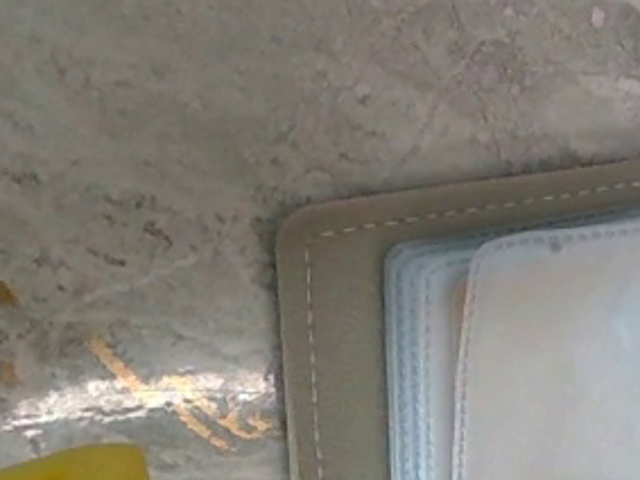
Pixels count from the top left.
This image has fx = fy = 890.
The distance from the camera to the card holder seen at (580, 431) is one hundred forty-two millimetres.
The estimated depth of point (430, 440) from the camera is one hundred thirty-seven millimetres.
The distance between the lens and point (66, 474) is eighty-six millimetres.
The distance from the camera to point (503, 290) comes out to one hundred twenty-eight millimetres.
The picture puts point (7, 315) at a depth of one hundred fourteen millimetres.
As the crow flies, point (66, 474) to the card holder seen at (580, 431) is eighty-six millimetres.
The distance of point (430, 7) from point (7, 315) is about sixty-seven millimetres.
